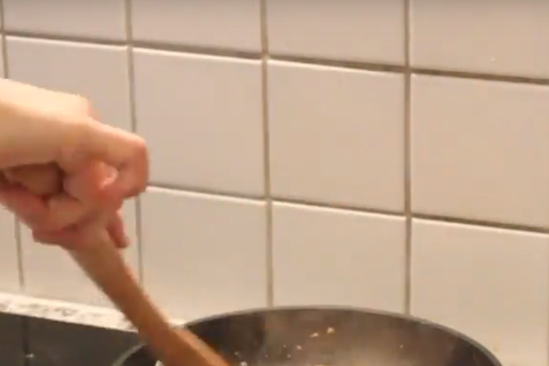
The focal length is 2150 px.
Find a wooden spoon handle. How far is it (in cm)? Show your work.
Position in the image: (108, 268)
Endpoints: (30, 167), (176, 356)
Span in pixels = sqrt((176 - 30)^2 + (356 - 167)^2) = 239 px
Actual span ≈ 15.3 cm
Depth = focal length * actual span / span in pixels = 2150 * 15.3 / 239 = 137.6 cm
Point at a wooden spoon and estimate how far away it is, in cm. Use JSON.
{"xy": [165, 340], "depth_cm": 139.5}
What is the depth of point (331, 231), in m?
1.544
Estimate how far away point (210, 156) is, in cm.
156.9
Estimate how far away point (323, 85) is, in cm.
150.1
